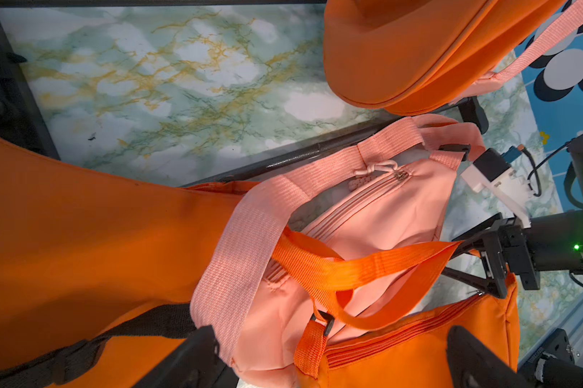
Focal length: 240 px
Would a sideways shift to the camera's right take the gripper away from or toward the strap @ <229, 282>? away from
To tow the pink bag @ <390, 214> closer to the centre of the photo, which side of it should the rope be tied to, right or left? left
